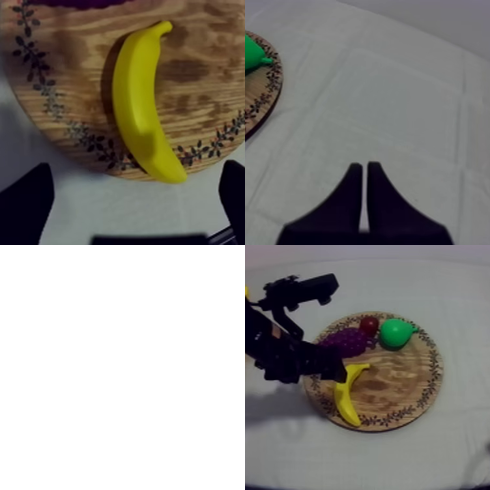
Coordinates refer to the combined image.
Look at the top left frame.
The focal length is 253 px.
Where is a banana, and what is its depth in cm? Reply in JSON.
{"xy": [140, 111], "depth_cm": 20.4}
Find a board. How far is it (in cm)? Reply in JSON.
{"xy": [209, 71], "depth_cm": 26.4}
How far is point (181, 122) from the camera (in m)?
0.262
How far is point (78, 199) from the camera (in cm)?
24.4
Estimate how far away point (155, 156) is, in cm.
21.5
